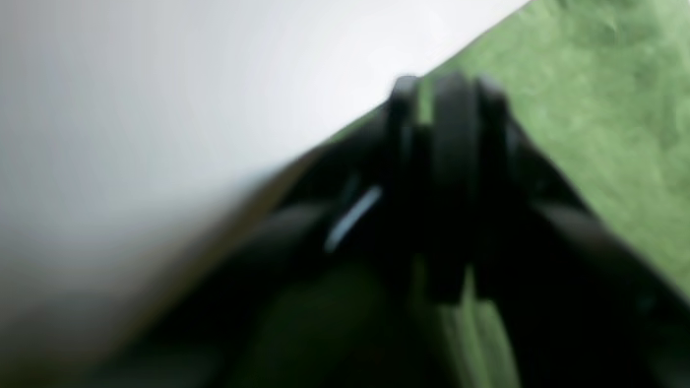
What depth does the camera see the spot at pixel (x=667, y=8) at? (Unit: millimetres)
Answer: 281 millimeters
Tell me which of the spot at pixel (x=265, y=97) and the spot at pixel (x=602, y=148) is more distant from the lens.
Answer: The spot at pixel (x=602, y=148)
From this vantage point, how far off is the spot at pixel (x=191, y=241)? (Unit: millimetres)
Answer: 183 millimeters
